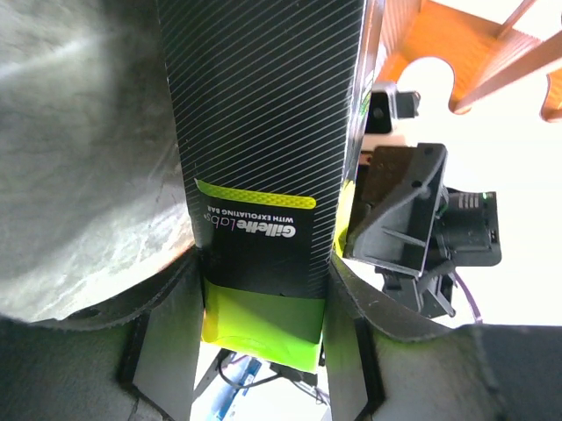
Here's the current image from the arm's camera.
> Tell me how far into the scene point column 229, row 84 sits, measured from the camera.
88 millimetres
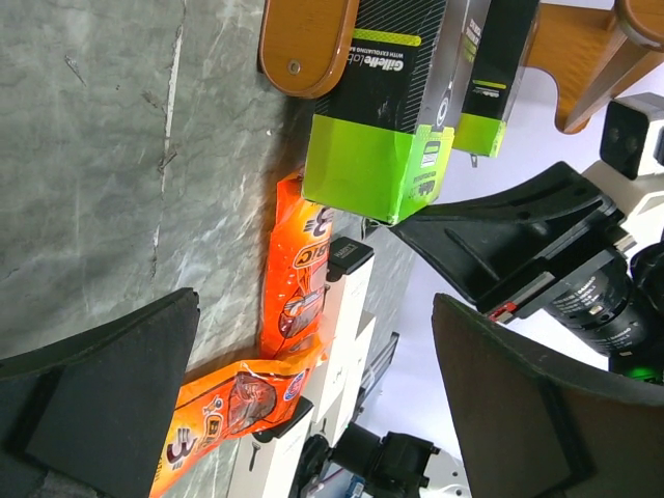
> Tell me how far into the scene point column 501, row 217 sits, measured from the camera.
245 millimetres
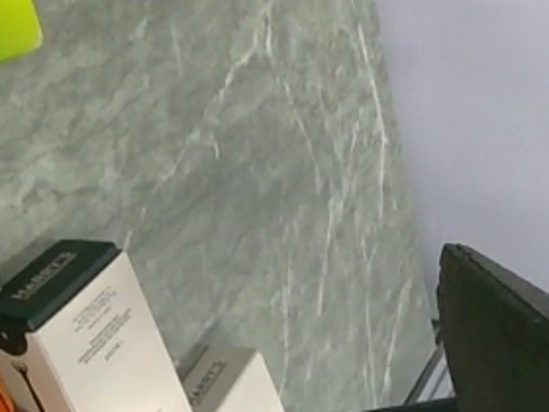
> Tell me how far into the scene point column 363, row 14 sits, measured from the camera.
604 millimetres
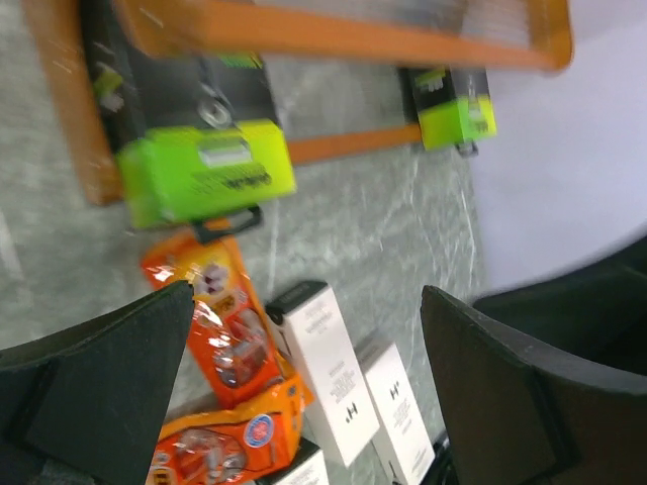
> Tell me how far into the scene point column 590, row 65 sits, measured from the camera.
522 millimetres
